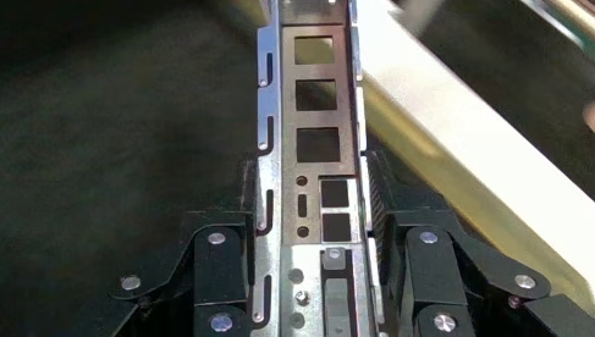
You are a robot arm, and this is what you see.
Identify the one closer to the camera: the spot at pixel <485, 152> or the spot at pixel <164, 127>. Between the spot at pixel <485, 152> and the spot at pixel <164, 127>, the lens is nearest to the spot at pixel <164, 127>.
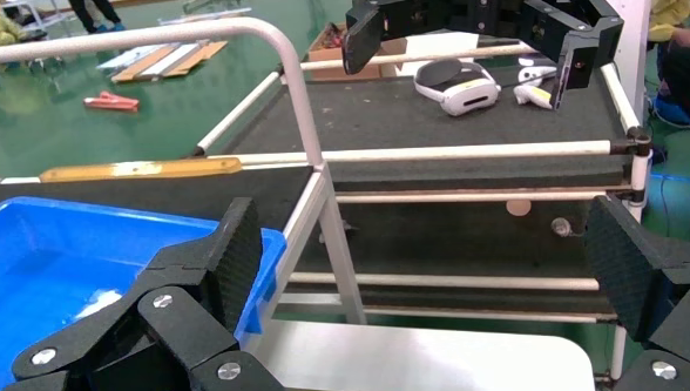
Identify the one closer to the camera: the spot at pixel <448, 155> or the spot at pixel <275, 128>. Between the spot at pixel <448, 155> and the spot at pixel <275, 128>, the lens is nearest to the spot at pixel <448, 155>.
